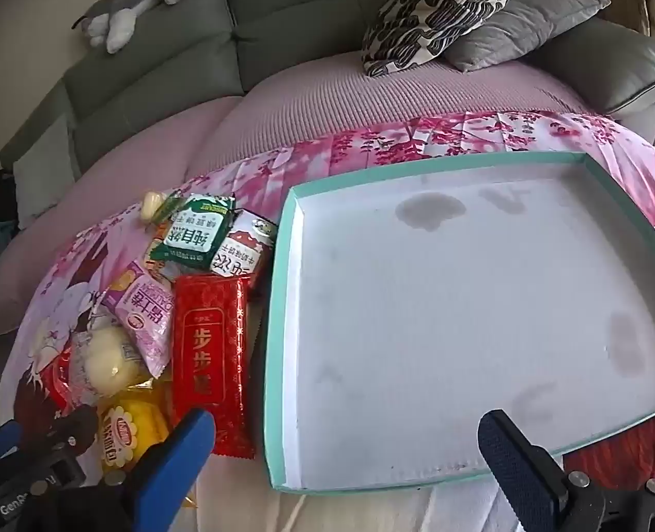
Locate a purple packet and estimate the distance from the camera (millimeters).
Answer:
(144, 309), 202 millimeters

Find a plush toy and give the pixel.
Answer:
(130, 5)

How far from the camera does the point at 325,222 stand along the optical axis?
0.907ft

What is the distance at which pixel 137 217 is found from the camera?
42.2cm

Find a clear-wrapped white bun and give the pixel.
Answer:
(103,357)

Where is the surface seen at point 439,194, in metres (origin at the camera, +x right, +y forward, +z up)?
(0.096, 0.263, 0.065)

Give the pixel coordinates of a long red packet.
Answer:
[212,361]

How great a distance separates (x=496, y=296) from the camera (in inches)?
7.32

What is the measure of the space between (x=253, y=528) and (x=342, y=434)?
0.260 feet

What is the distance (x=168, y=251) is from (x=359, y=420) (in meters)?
0.191

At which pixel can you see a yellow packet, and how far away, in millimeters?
(130,426), 152 millimeters

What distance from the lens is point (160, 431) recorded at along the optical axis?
16.5cm

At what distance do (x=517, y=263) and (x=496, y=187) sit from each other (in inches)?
3.58

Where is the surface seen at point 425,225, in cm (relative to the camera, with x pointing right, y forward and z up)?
(7.7, 24.3, 3.4)

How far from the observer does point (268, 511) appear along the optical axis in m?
0.137

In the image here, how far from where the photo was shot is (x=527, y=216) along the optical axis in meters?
0.224

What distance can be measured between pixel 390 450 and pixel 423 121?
1.239 feet

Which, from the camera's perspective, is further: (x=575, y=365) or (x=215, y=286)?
(x=215, y=286)

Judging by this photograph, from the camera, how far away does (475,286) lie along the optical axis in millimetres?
195

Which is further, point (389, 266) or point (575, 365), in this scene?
point (389, 266)

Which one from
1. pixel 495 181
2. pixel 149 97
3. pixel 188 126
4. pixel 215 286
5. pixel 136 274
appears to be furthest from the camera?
pixel 149 97

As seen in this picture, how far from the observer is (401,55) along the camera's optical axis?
466mm

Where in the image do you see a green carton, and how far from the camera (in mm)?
[196,232], 236 mm
